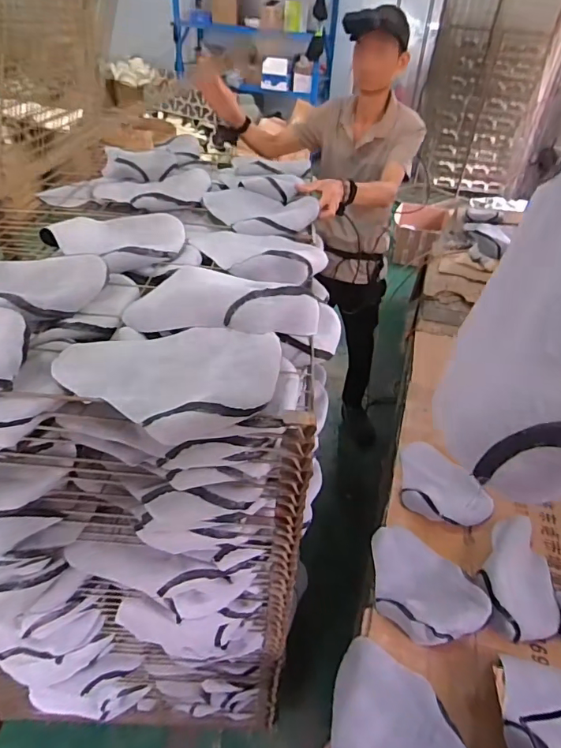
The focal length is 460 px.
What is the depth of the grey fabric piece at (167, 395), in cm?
57.4
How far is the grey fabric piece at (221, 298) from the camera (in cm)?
66.3
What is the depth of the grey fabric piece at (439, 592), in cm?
95.9
